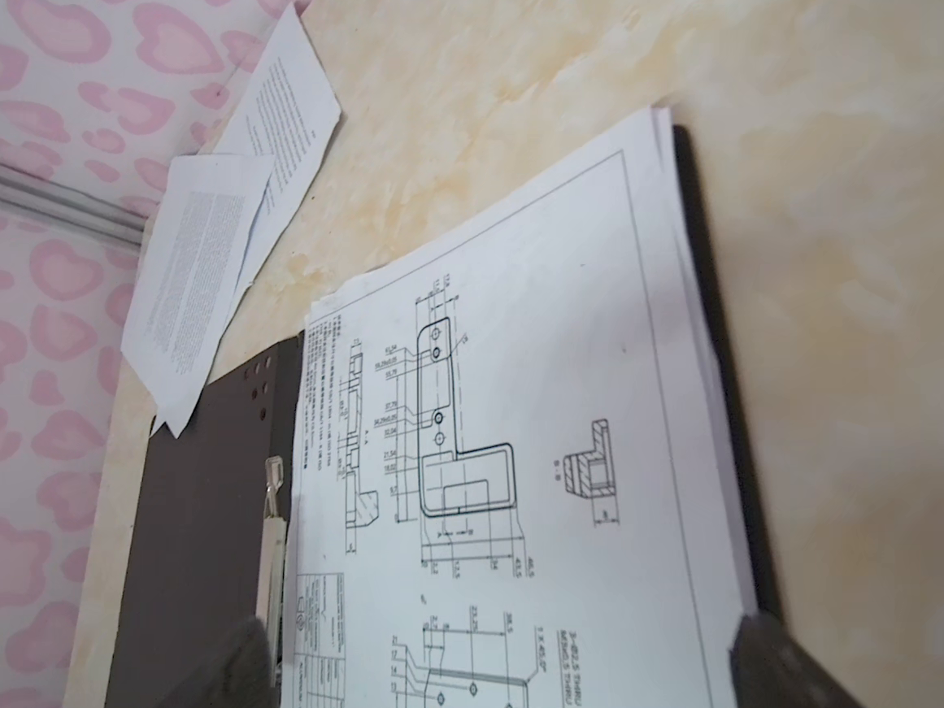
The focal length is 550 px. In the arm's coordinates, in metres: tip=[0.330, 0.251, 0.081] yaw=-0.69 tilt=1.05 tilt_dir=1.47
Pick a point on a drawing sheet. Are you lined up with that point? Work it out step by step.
Drawing sheet: pixel (567, 320)
Going straight down, the gripper lands at: (680, 612)
Offset right in the picture ≈ -0.029 m
Offset up in the picture ≈ 0.084 m
Picture right, in the arm's axes = (cos(yaw), sin(yaw)) = (cos(-0.69), sin(-0.69)) = (0.771, -0.637)
Picture up, in the arm's axes = (-sin(yaw), cos(yaw)) = (0.637, 0.771)
Move = offset right × picture right + offset up × picture up = -0.029 × (0.771, -0.637) + 0.084 × (0.637, 0.771) = (0.031, 0.083) m
Goal = tip + move = (0.330, 0.251) + (0.031, 0.083) = (0.361, 0.334) m
Length of the move = √(0.031² + 0.083²) = 0.089 m
Lined up (within 0.02 m)? 0.089 ≥ 0.02, so no
